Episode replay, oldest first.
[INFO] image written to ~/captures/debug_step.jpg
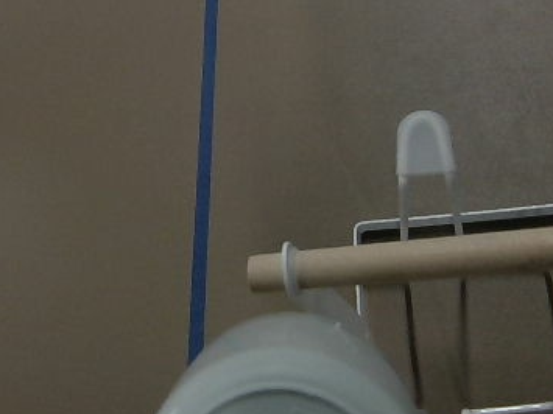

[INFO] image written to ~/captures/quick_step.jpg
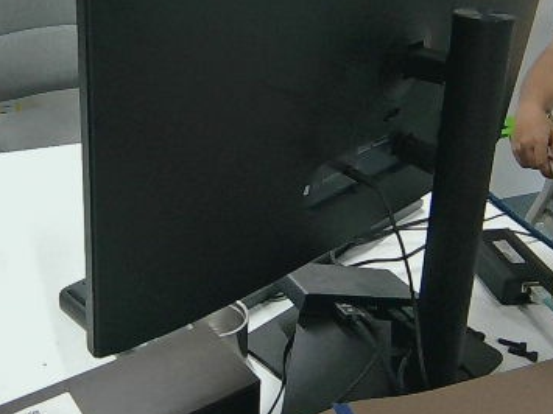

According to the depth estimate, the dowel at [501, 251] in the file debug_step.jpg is 23.0 cm from the camera.
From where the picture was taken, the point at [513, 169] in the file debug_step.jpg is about 41.4 cm away.
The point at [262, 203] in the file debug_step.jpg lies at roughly 45.3 cm from the camera.
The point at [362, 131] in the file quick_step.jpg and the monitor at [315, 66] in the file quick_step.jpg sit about 9.0 cm from each other.
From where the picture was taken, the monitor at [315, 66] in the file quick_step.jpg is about 47.3 cm away.
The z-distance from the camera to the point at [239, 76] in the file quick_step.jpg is 42.9 cm.
